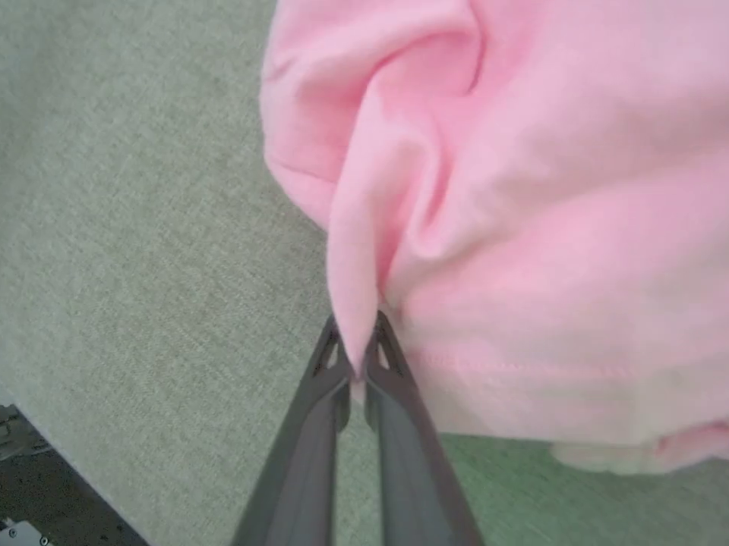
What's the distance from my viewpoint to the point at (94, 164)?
13.5 centimeters.
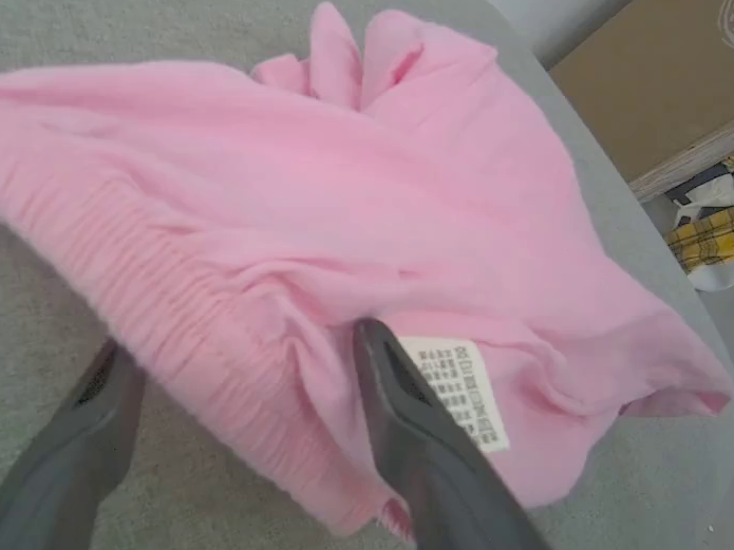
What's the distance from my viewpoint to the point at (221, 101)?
12.3 centimeters.
